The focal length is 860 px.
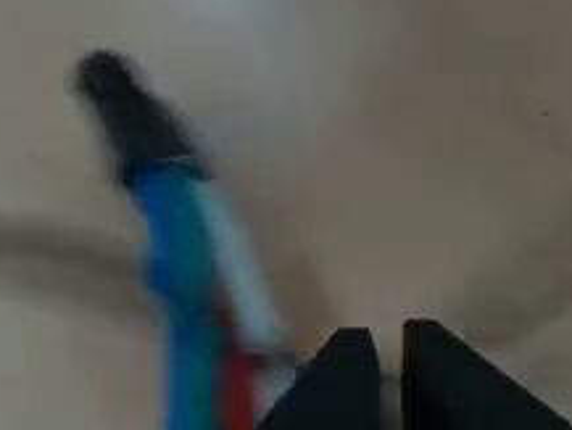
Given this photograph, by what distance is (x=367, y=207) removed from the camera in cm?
14.7

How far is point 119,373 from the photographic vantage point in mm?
147

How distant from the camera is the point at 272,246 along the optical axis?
15.0 cm

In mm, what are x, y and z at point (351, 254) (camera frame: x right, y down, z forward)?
(11, 7, 142)

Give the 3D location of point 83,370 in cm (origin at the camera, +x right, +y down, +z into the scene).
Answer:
(-3.6, 2.7, 15.1)

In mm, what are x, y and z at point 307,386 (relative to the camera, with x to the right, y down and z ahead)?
(2, 17, 85)

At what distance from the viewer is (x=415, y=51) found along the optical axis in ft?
0.552

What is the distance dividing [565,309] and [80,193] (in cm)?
10.6

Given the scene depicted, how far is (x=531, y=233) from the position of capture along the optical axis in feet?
0.427

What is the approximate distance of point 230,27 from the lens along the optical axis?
20.0 centimetres

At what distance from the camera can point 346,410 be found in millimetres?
79

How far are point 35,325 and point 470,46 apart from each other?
9.8 cm

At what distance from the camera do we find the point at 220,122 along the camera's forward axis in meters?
0.179

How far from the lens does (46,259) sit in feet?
0.571

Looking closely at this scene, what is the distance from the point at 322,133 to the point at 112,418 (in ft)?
0.212
